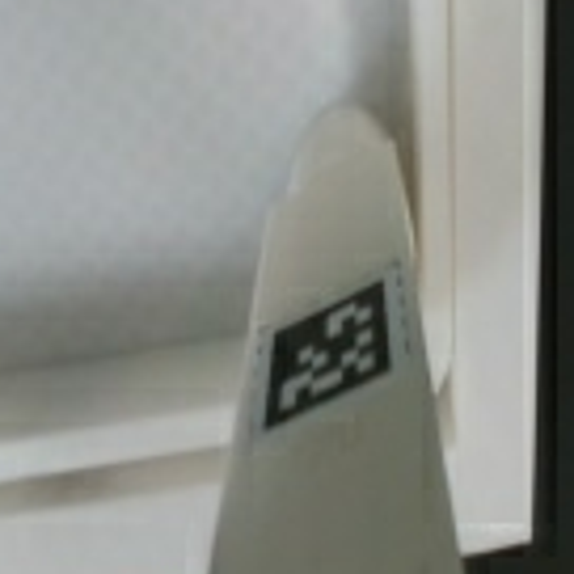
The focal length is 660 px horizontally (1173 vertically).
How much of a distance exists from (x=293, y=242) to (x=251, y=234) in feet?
0.169

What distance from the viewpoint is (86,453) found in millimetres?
184

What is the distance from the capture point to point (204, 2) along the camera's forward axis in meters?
0.181

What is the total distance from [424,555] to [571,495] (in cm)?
15.6

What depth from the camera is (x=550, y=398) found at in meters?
0.200

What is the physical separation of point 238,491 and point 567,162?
0.130 meters

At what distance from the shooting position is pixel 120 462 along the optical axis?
0.183 metres

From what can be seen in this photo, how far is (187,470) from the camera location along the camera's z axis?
181mm

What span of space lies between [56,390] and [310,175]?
85 mm

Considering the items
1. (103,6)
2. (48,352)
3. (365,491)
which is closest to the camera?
(365,491)

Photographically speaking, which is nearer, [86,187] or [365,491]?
[365,491]

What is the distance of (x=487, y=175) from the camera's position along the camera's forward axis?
0.158 metres

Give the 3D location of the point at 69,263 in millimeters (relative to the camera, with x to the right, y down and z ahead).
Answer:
(-63, -4, 200)

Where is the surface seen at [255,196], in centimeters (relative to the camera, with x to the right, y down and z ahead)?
(-0.9, -1.5, 19.2)

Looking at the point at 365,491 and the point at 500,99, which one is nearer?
the point at 365,491

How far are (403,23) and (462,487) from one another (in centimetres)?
7.2

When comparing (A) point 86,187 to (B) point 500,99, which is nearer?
(B) point 500,99

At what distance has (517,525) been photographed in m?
0.178

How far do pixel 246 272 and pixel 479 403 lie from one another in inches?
2.75

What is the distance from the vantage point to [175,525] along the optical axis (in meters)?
0.183

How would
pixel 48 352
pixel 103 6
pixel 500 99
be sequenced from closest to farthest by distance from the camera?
pixel 500 99 → pixel 103 6 → pixel 48 352

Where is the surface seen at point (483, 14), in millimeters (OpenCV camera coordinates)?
(44, -35, 150)

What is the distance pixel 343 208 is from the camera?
0.146m
